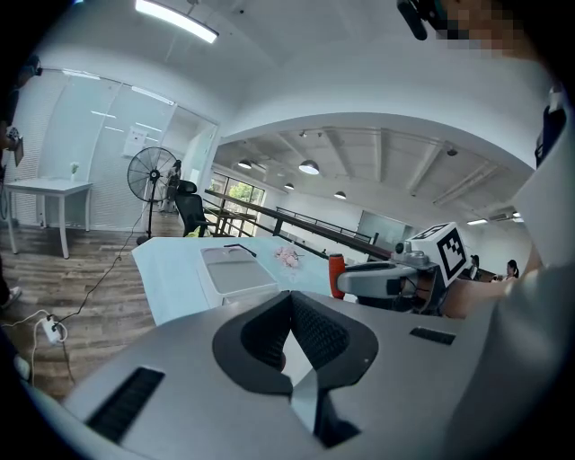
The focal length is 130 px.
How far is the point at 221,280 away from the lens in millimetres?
335

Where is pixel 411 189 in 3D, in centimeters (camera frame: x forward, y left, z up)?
(442.4, -516.6, 160.9)

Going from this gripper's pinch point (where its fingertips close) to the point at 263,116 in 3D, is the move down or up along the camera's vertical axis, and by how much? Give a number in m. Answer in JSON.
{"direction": "up", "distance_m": 1.835}

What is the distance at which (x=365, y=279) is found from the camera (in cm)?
14.2

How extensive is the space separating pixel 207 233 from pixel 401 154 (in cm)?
536.4

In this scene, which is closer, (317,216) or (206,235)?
(206,235)

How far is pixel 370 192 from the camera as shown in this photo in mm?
5463

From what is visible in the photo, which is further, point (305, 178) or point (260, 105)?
point (305, 178)

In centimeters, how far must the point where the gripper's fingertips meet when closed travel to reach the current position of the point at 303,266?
75.1

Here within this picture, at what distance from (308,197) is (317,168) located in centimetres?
361.6

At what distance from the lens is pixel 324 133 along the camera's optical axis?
3.393m

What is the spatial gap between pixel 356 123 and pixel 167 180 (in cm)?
461.3

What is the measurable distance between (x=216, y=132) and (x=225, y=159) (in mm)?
2898

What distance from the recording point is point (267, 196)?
673.6 cm

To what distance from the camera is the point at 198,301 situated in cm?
32.5

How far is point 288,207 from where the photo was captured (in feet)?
24.201

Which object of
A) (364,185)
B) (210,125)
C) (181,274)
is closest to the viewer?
(181,274)

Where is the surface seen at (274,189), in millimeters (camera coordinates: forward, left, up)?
(6964, 705, 2018)

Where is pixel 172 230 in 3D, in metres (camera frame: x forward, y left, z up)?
(2.504, 2.599, -0.070)

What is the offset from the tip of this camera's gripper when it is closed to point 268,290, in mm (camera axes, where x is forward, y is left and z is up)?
(287, 69, -144)

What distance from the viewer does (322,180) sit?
21.467 ft

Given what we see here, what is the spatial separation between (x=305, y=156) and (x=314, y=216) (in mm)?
2860

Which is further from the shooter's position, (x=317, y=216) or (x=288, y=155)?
(x=317, y=216)

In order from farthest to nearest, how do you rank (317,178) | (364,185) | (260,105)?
(317,178) → (364,185) → (260,105)

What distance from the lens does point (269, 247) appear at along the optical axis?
96.5 centimetres

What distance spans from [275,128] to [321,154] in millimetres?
3646

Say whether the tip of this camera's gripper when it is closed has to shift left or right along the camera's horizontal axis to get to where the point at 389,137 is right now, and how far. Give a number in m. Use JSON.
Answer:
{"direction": "right", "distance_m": 2.787}
